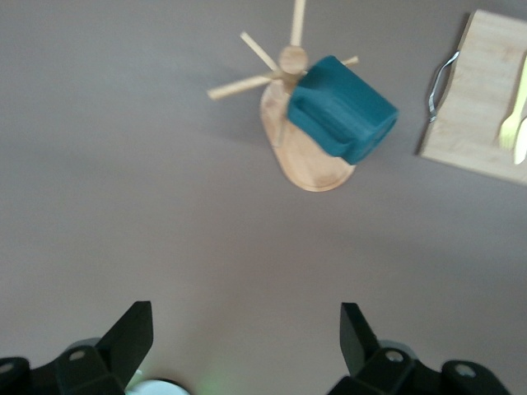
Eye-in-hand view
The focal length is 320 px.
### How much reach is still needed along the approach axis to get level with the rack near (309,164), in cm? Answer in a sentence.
To be level with the rack near (309,164), the gripper must still advance 42.2 cm.

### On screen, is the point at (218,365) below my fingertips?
Yes.

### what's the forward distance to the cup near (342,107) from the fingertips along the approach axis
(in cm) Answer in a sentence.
In the gripper's forward direction, the gap from the tips to the cup near (342,107) measures 17.1 cm.

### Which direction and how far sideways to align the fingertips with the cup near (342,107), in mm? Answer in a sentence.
The side offset from the fingertips to the cup near (342,107) works out to 87 mm right.

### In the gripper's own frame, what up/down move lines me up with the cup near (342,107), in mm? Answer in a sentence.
The TCP, moving up or down in the gripper frame to center on the cup near (342,107), needs to go 143 mm up.

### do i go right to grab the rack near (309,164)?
Yes

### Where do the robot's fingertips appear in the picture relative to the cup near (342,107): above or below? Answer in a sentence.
The robot's fingertips appear below the cup near (342,107) in the picture.

